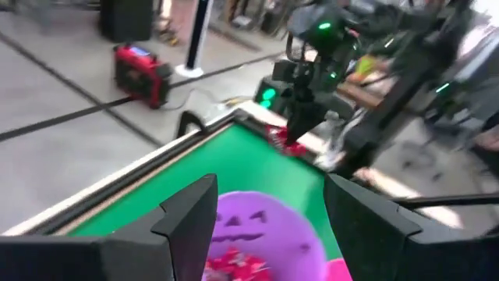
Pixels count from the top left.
State the distance between the gripper fingertips and the purple bucket at pixel <260, 226>. Use cm. Round it.
32
